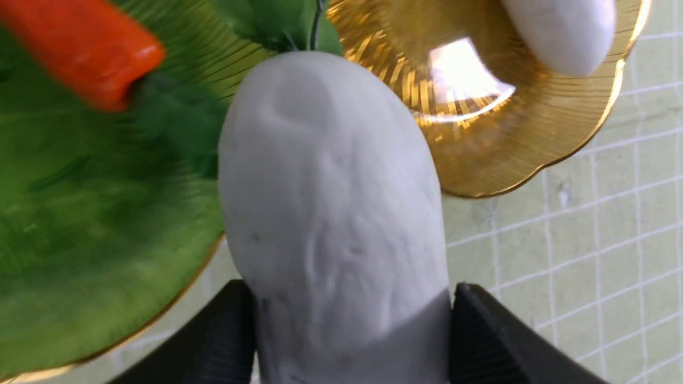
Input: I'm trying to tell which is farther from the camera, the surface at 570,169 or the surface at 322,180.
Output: surface at 570,169
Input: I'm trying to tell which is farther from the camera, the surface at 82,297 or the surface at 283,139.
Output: surface at 82,297
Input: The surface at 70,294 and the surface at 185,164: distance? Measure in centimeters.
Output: 7.7
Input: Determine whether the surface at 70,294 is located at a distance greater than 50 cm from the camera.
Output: no
